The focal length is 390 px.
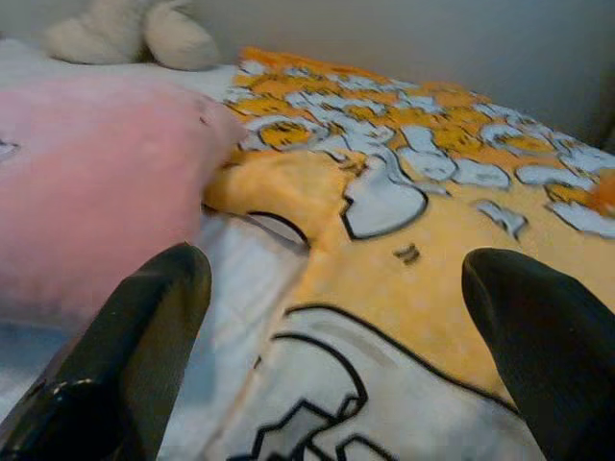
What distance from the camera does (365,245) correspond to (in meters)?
0.346

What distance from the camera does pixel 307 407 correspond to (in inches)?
11.05

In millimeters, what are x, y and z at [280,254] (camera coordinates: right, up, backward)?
(-28, -26, -396)

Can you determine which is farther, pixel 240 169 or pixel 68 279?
pixel 240 169

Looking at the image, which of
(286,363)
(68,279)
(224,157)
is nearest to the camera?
(68,279)

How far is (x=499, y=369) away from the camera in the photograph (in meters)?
0.092

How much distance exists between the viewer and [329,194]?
0.408 meters

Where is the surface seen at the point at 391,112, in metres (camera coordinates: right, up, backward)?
(0.195, 0.271, -0.905)

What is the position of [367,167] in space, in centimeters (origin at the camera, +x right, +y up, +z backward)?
(6.4, 6.5, -41.6)

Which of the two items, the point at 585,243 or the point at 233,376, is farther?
the point at 585,243

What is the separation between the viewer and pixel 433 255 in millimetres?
342

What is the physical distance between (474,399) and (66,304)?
0.931ft

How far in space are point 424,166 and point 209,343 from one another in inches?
18.03

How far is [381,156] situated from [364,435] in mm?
281

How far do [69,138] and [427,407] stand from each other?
0.339 m

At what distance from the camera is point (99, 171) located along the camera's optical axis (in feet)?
0.930

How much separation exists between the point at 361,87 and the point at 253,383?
999mm

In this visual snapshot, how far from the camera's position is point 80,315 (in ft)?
0.800

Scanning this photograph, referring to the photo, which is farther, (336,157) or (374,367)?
(336,157)

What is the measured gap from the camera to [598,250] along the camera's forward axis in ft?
1.459

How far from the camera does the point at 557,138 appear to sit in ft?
2.845

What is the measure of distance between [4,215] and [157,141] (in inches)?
4.95

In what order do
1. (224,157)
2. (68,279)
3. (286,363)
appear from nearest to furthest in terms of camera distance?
(68,279), (286,363), (224,157)
